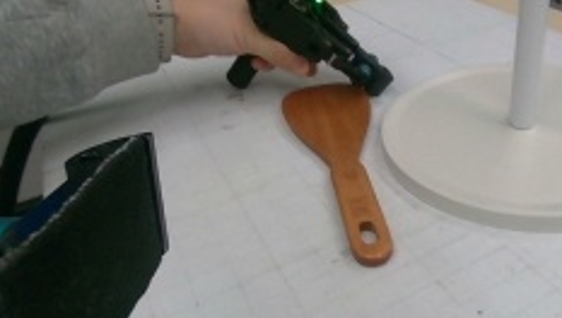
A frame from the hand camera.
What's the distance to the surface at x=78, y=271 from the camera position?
7.1 centimeters
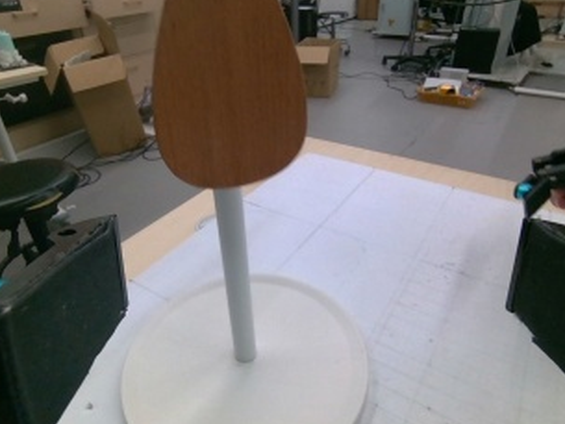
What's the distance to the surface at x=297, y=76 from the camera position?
19.1 centimeters
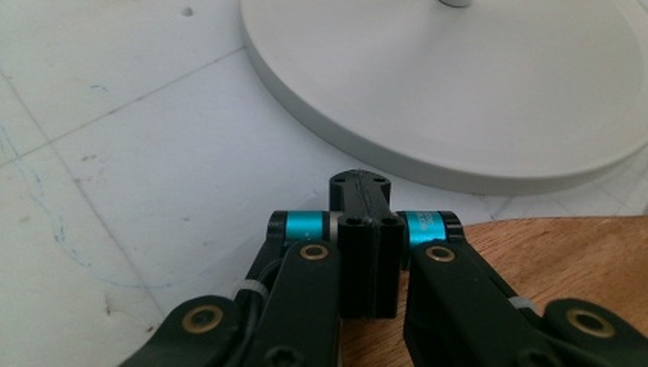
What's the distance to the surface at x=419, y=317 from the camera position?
6.1 centimeters
